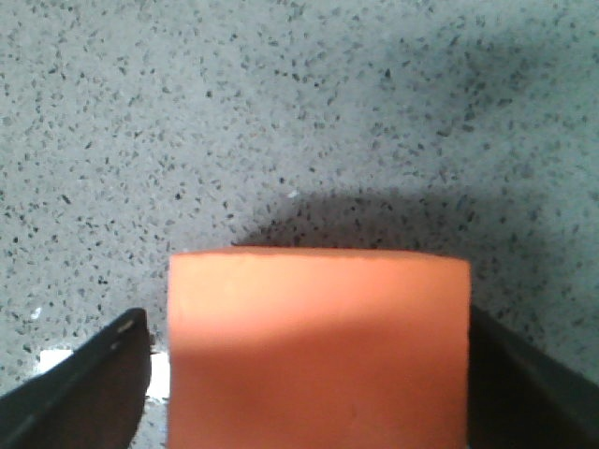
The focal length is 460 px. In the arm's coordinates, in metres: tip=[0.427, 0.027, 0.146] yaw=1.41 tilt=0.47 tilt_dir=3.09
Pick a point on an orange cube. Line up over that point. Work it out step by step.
Orange cube: pixel (318, 345)
Spot straight below the gripper: (308, 340)
Offset right in the image: about 0.004 m
Offset up in the image: about 0.003 m
Image right, in the arm's axes = (cos(yaw), sin(yaw)) = (cos(1.41), sin(1.41)) = (0.160, 0.987)
Image up, in the arm's axes = (-sin(yaw), cos(yaw)) = (-0.987, 0.160)
Move = offset right * image right + offset up * image up = 0.004 * (0.160, 0.987) + 0.003 * (-0.987, 0.160) = (-0.002, 0.004) m
Target = tip + move = (0.427, 0.027) + (-0.002, 0.004) = (0.425, 0.031) m
Length of the move = sqrt((-0.002)^2 + 0.004^2) = 0.004 m
Lined up before moving (within 0.02 m)? 0.004 < 0.02, so yes
